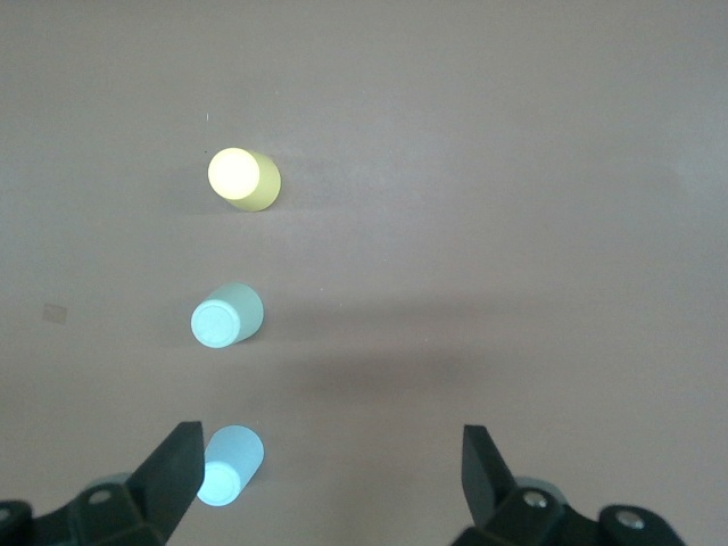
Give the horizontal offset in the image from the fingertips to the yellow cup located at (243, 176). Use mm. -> Approximately 118mm to the left.
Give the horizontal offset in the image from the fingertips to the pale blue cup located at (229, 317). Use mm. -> Approximately 140mm to the left.
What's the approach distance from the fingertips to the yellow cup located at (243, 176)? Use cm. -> 32.5cm.
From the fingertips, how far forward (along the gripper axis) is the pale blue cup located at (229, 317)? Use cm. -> Approximately 32.9cm.
